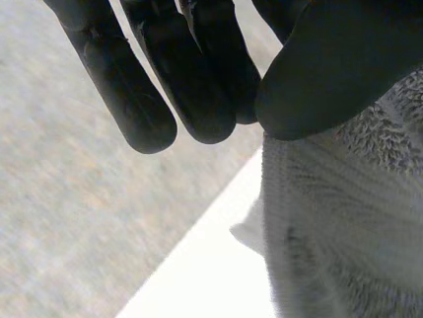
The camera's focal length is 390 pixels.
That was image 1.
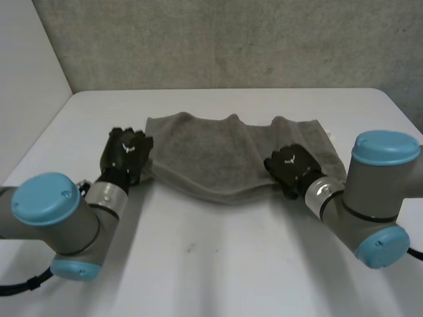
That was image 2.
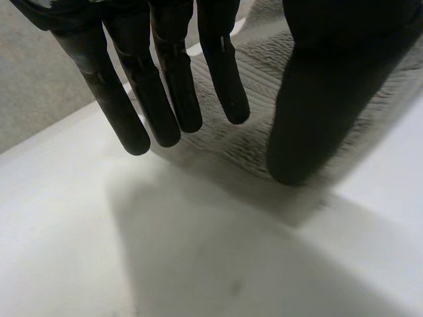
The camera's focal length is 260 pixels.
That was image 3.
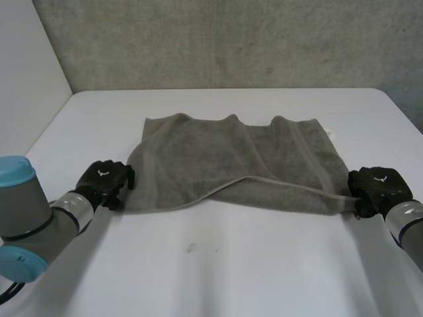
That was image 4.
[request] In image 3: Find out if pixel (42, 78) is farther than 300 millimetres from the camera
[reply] Yes
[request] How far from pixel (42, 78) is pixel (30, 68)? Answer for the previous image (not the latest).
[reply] ~25 millimetres
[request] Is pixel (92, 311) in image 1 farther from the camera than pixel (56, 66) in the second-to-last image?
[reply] Yes
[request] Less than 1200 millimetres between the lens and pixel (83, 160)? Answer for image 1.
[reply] Yes
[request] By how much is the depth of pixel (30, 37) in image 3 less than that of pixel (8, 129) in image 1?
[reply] 91 millimetres
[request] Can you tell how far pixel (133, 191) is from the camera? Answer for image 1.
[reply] ~624 millimetres
